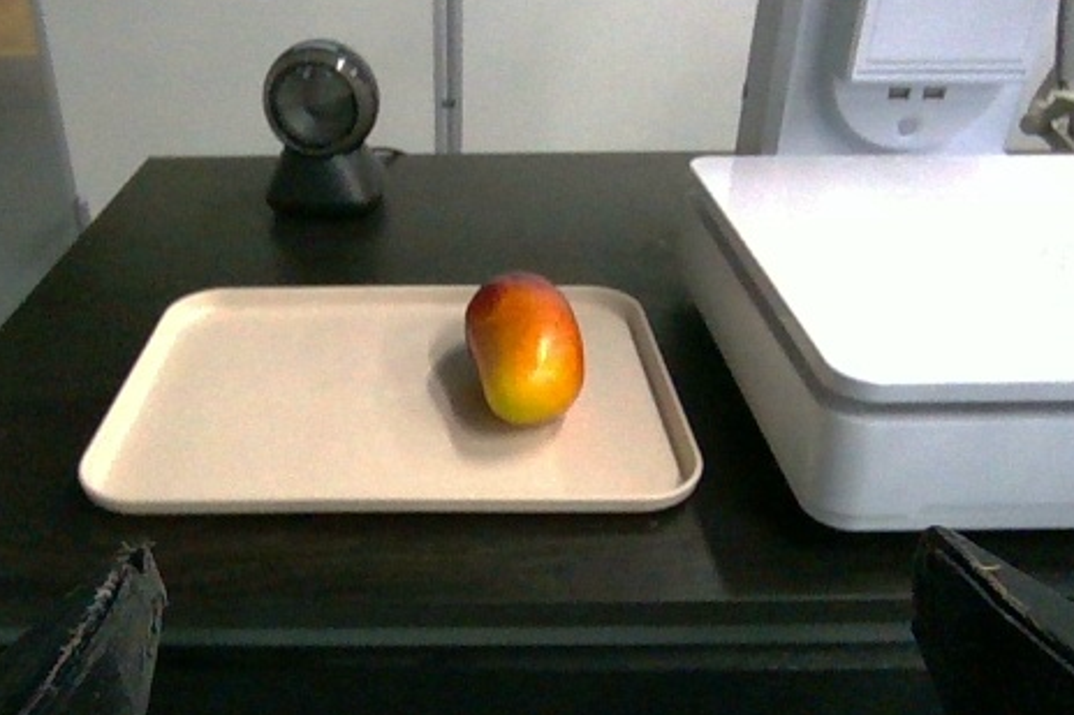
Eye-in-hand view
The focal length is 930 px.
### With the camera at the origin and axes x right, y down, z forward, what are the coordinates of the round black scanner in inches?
-3.9, -7.5, 28.8

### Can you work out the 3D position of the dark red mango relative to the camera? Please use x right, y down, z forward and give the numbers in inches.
1.5, -0.3, 18.4

